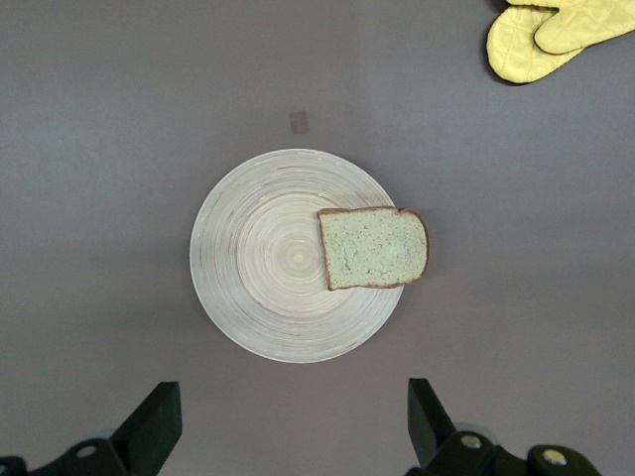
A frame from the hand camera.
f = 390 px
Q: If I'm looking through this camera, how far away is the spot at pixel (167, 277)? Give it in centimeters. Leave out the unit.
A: 57.4
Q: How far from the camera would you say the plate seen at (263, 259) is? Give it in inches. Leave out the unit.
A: 22.0
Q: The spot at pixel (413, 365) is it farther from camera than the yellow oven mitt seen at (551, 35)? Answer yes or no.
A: yes
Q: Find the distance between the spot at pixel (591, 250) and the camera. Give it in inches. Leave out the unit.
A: 22.0
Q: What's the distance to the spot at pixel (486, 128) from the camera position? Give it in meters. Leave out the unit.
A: 0.535
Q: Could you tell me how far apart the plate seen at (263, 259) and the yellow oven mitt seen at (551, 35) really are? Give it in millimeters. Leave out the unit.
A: 484
